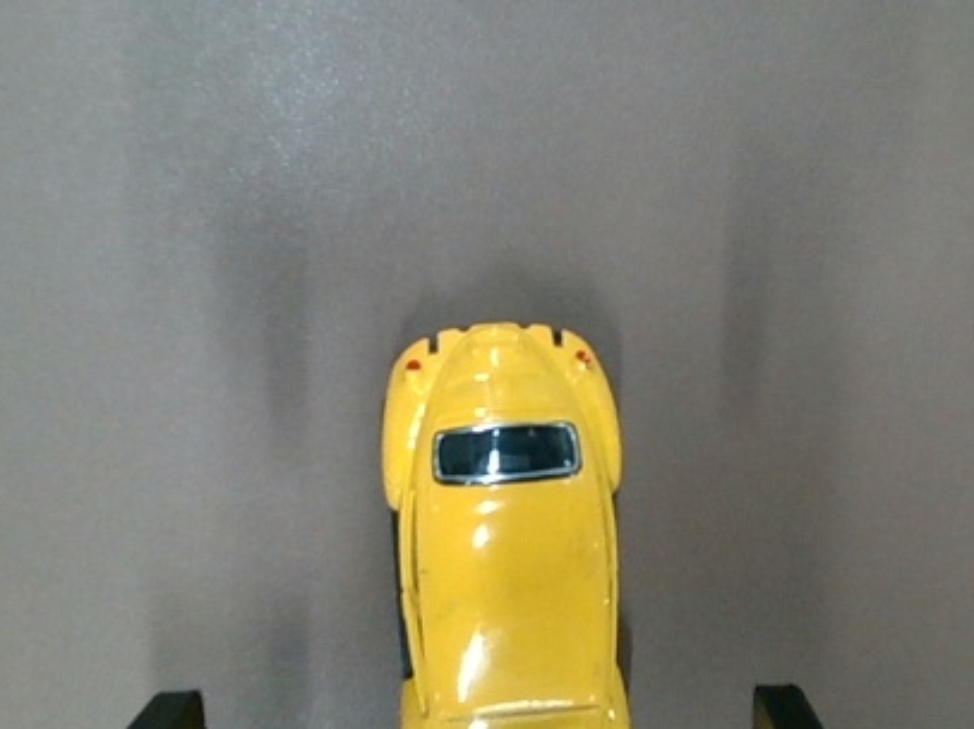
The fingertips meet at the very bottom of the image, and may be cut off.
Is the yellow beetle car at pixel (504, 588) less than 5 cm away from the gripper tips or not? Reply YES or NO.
YES

